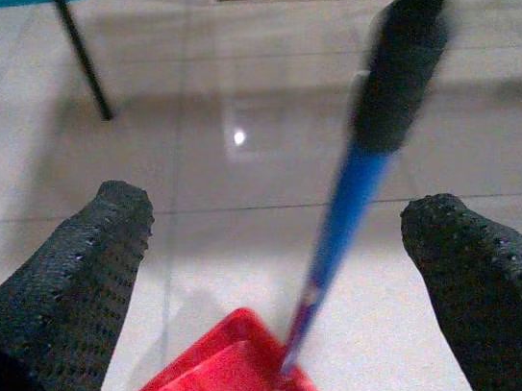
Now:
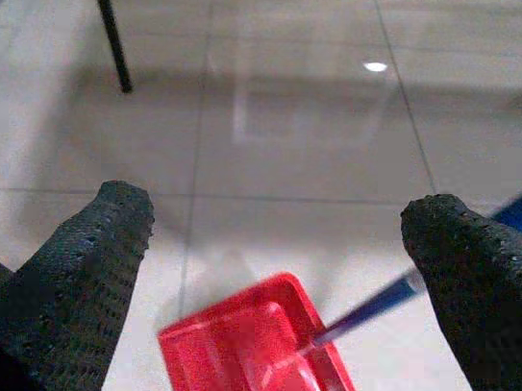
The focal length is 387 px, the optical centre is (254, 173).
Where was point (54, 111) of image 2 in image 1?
[40, 145]
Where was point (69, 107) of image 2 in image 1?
[54, 139]
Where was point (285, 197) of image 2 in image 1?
[270, 207]
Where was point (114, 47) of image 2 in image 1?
[92, 77]
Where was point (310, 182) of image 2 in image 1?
[294, 189]
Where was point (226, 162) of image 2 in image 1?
[209, 178]
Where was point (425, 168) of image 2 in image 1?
[407, 165]
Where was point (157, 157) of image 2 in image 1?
[141, 179]
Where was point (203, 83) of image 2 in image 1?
[183, 104]
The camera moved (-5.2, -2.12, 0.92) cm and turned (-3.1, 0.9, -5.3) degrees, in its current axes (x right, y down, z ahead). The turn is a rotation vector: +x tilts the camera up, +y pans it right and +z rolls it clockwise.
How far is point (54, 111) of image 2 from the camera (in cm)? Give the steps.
In image 1: (40, 145)
Lens distortion: small
Without the rotation = (40, 145) rotated by (3.1, -0.9, 5.3) degrees = (35, 103)
Parallax in x = 35 − 54 = -19 px
Pixels from centre = 35 − 254 = -219 px
Depth = (focal length × move right − pixels from centre × move ahead) ÷ parallax = (387 × (-5.2) − (-219) × 0.92) ÷ (-19) = (-2012.4 − (-201.48)) ÷ (-19) = -1810.92 ÷ (-19) = 95.3 cm
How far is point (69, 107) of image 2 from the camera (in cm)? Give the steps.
In image 1: (54, 139)
Lens distortion: small
Without the rotation = (54, 139) rotated by (3.1, -0.9, 5.3) degrees = (50, 98)
Parallax in x = 50 − 69 = -19 px
Pixels from centre = 50 − 254 = -204 px
Depth = (focal length × move right − pixels from centre × move ahead) ÷ parallax = (387 × (-5.2) − (-204) × 0.92) ÷ (-19) = (-2012.4 − (-187.68)) ÷ (-19) = -1824.72 ÷ (-19) = 96.0 cm
